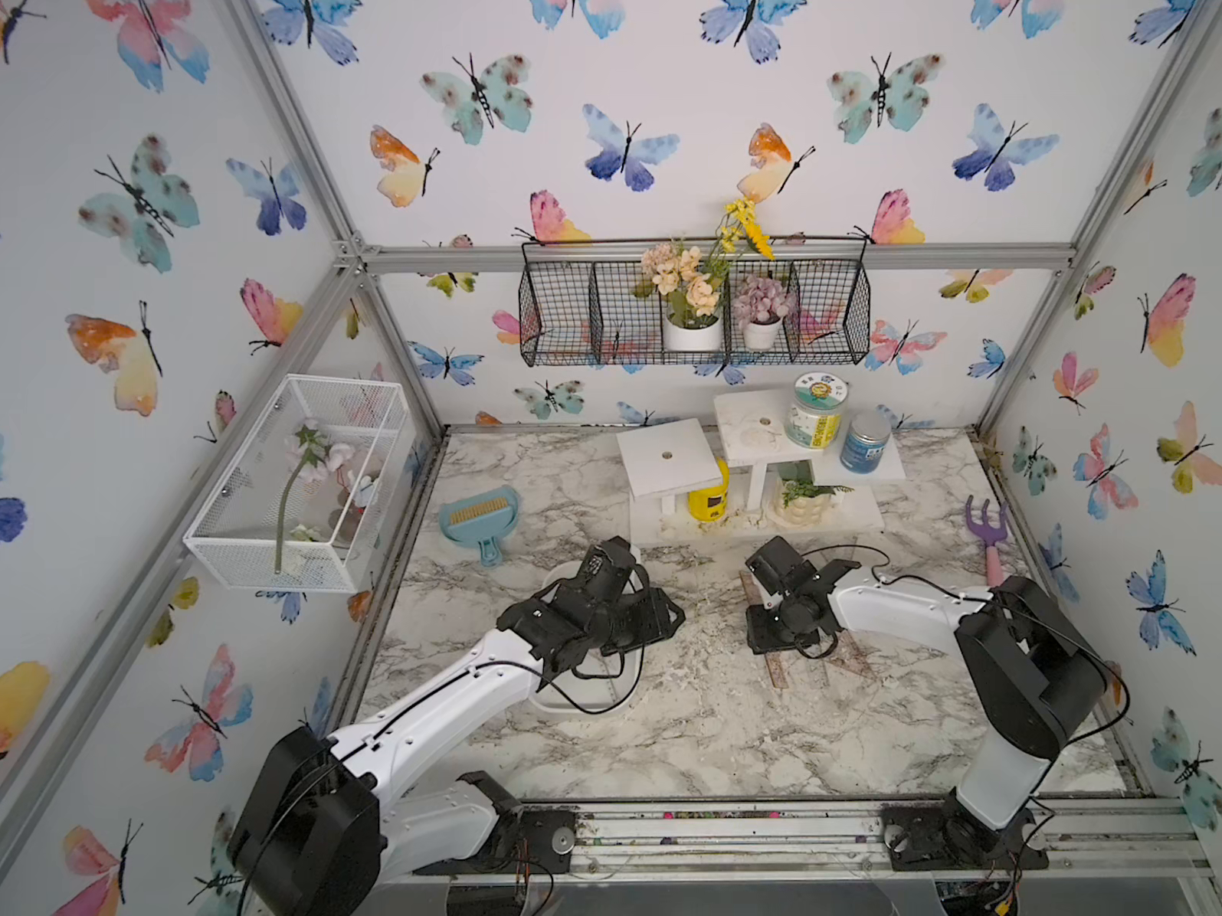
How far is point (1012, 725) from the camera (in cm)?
49.2
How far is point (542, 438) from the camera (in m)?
1.228
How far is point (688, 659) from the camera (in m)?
0.918
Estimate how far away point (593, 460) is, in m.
1.188
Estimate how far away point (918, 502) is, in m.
1.120
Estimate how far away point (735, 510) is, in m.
1.084
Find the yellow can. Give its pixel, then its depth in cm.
(708, 505), 102.1 cm
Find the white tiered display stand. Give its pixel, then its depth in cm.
(746, 481), 103.0 cm
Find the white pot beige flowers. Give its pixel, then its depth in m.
(686, 328), 0.923 m
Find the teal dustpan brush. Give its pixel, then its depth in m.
(480, 518), 1.071 m
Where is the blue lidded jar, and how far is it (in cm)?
(867, 433), 89.4 cm
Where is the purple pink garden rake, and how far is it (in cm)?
(982, 527), 108.1 cm
